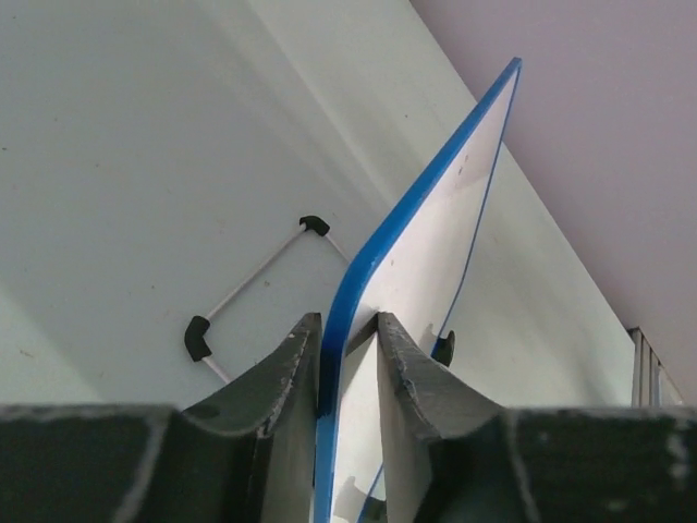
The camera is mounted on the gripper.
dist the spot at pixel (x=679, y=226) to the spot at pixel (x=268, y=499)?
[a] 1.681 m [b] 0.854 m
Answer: [b]
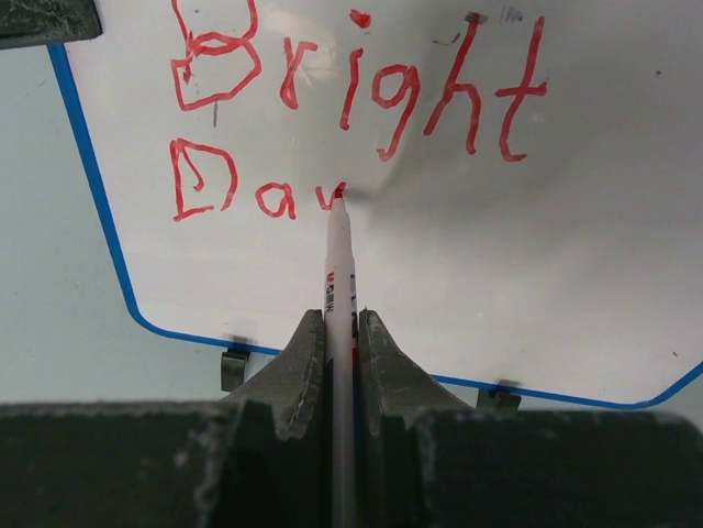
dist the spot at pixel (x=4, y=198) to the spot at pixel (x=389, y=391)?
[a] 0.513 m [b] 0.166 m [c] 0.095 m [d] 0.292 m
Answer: [d]
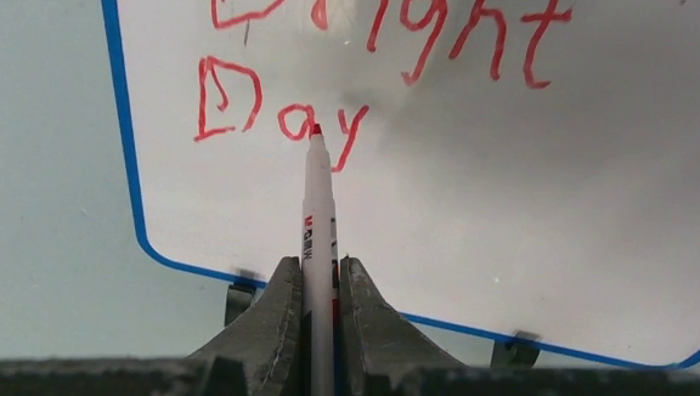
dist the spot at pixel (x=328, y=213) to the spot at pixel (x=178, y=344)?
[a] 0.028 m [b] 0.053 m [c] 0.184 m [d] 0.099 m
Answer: [c]
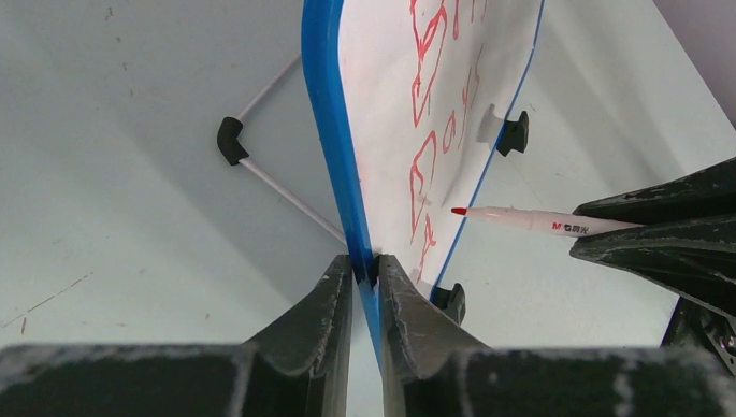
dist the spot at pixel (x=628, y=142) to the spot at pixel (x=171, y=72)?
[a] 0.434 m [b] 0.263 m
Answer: [a]
